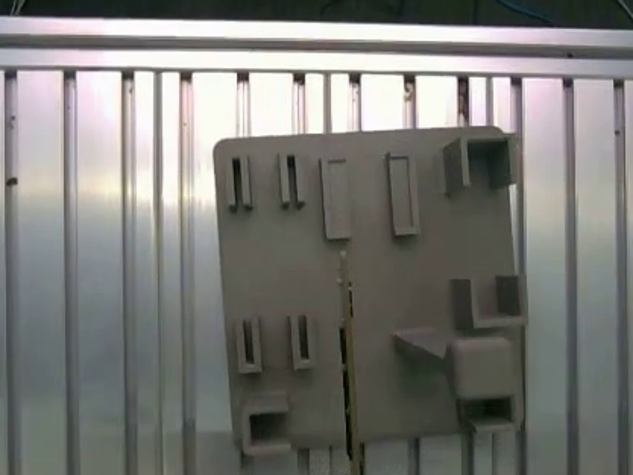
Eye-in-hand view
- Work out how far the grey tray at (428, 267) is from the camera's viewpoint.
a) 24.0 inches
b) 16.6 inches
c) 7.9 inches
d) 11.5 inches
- b)
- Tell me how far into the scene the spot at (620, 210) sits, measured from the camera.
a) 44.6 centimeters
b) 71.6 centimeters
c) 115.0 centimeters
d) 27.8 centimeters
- a)
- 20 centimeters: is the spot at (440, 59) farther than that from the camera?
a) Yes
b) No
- a)
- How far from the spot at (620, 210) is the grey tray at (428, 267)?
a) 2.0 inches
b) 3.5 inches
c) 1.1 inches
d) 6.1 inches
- d)
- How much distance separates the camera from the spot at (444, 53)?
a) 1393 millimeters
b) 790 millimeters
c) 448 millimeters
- c)
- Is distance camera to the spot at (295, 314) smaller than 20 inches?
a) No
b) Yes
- b)
